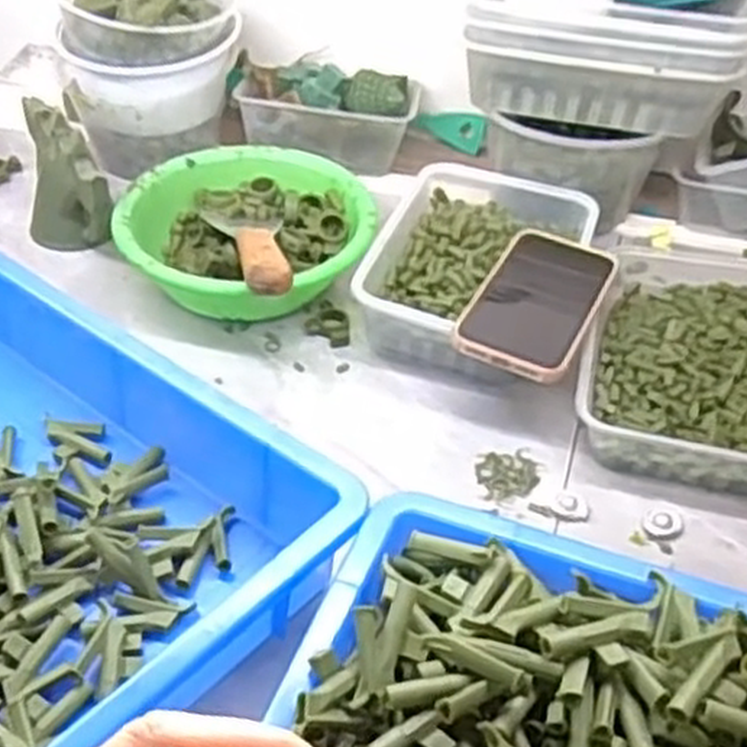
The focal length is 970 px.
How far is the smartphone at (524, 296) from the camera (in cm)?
68.0
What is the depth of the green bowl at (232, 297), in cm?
78.2
